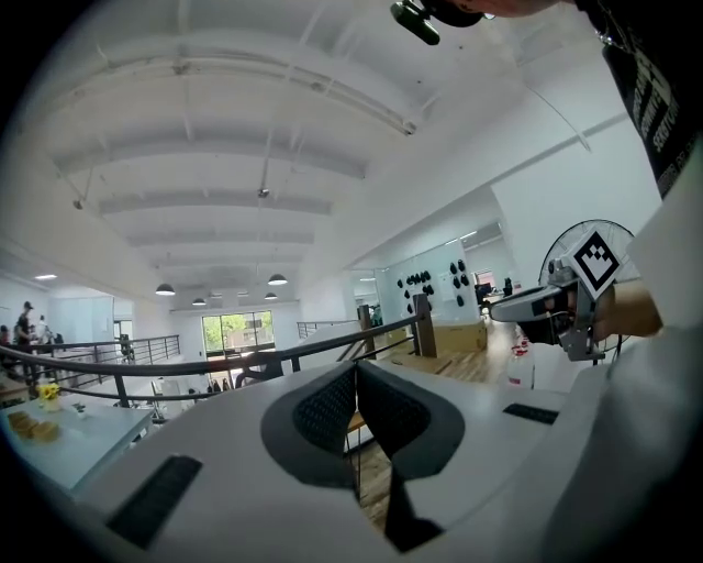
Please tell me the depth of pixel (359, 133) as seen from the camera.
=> Around 193.7 centimetres.
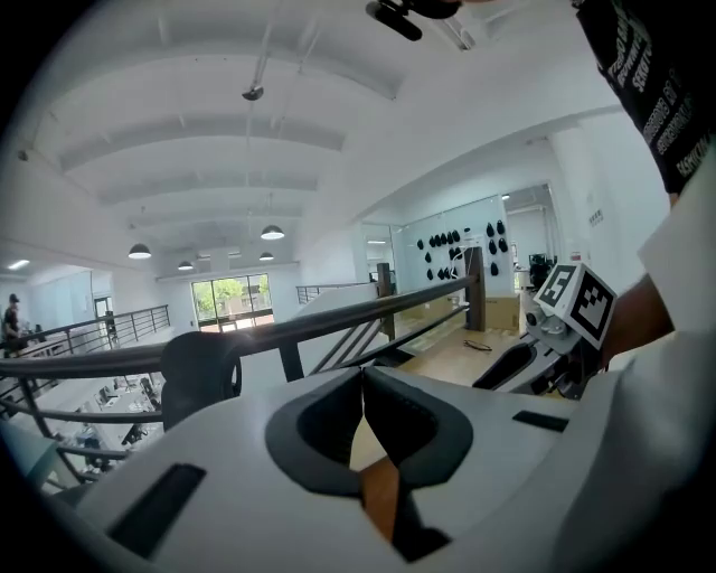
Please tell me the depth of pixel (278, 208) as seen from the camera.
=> Around 451.1 centimetres.
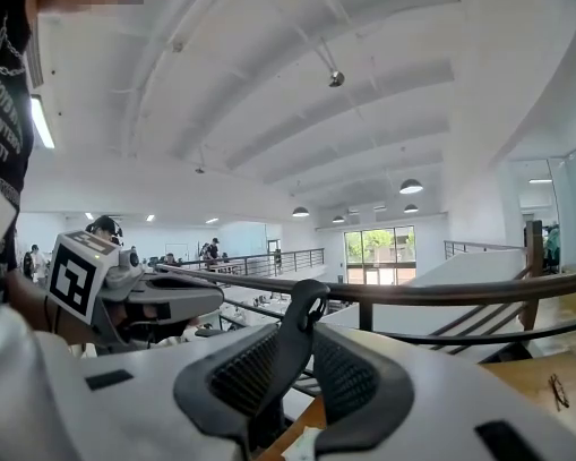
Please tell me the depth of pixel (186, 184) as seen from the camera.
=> Around 410.6 centimetres.
